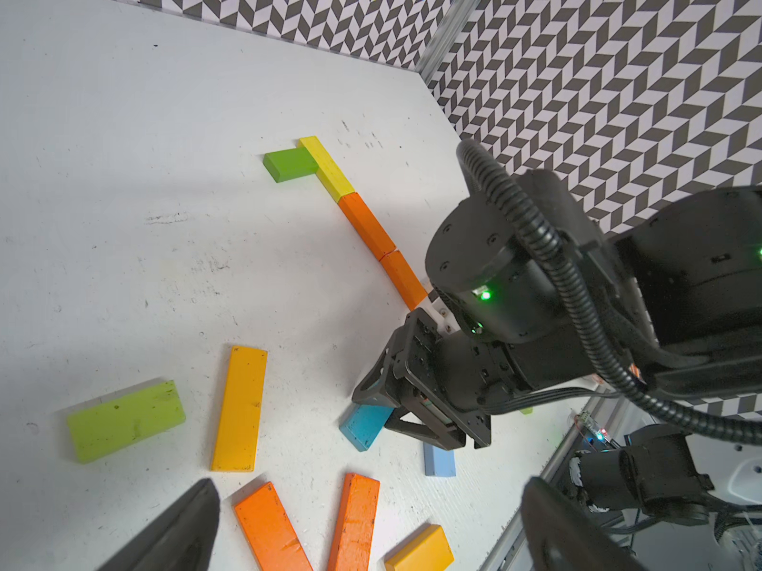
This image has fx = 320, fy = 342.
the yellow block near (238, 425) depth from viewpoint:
9.6 in
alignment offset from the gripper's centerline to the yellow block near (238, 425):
left by 3.4 in, down by 4.0 in
